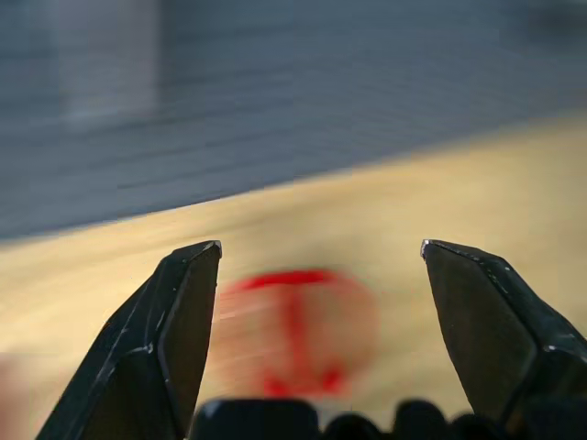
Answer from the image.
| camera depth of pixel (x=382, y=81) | 0.278 m |
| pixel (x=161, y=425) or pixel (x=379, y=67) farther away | Pixel (x=379, y=67) |
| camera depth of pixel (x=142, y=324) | 0.066 m |
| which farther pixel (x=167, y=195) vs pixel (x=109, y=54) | Pixel (x=167, y=195) |
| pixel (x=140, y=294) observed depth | 0.072 m |
